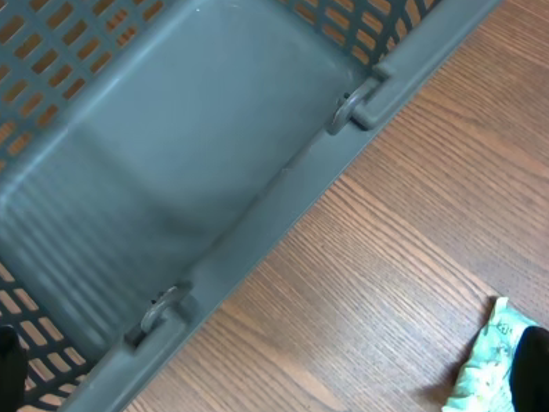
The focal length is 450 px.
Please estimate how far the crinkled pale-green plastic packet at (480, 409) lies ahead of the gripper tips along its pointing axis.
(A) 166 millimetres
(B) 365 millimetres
A

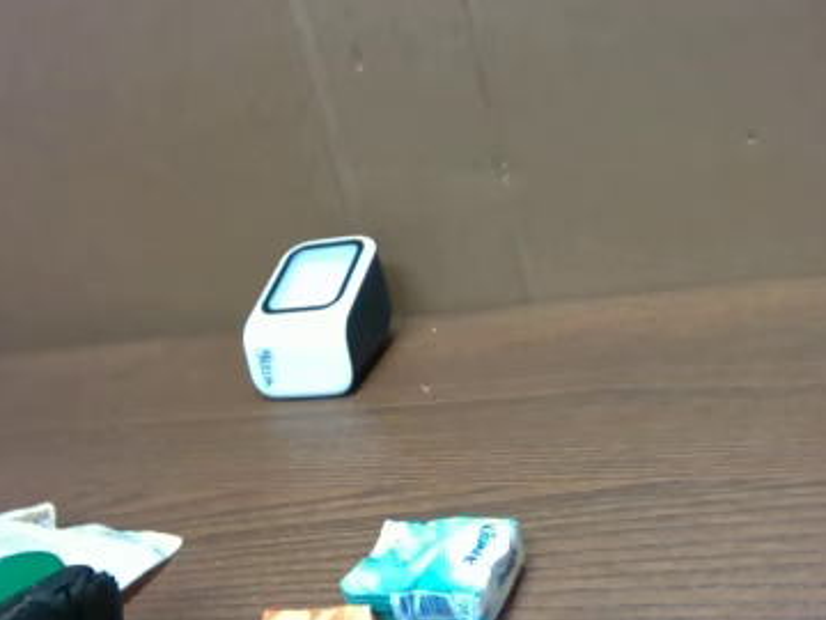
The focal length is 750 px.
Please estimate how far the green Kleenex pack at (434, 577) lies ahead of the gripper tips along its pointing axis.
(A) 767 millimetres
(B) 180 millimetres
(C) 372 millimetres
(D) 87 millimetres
B

